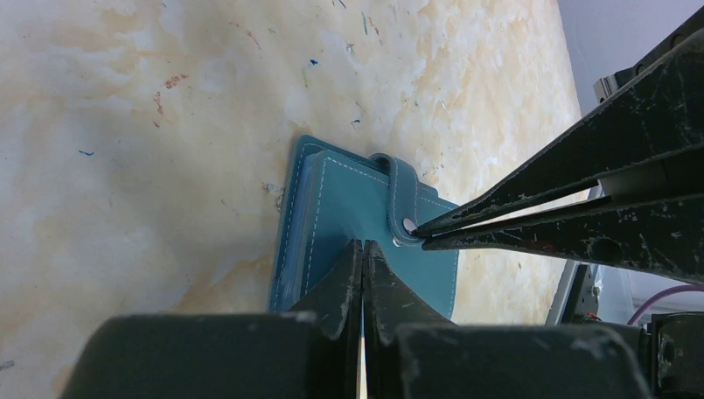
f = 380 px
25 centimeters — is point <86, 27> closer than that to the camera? Yes
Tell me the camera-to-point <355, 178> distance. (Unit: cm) 15.6 centimeters
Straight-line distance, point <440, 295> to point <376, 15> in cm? 15.0 centimeters
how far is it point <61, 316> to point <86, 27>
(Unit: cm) 7.9 centimeters
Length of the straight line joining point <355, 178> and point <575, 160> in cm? 8.1 centimeters
